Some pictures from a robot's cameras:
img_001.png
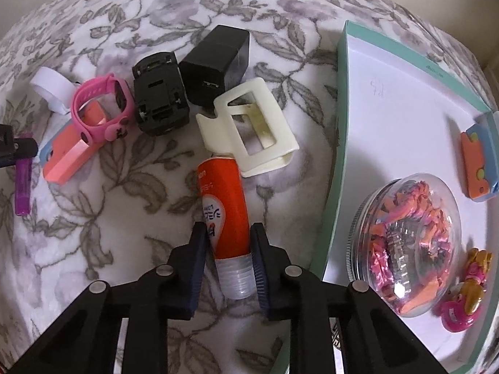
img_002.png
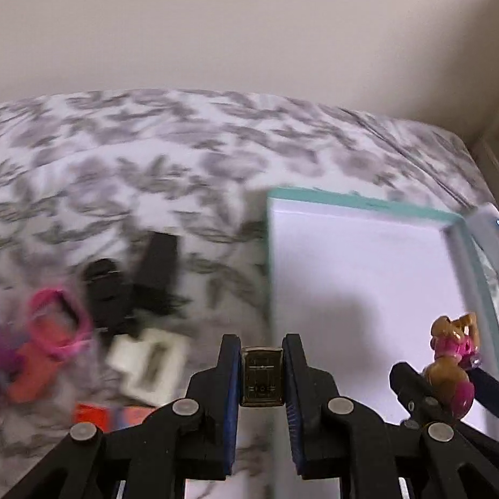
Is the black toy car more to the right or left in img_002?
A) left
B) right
A
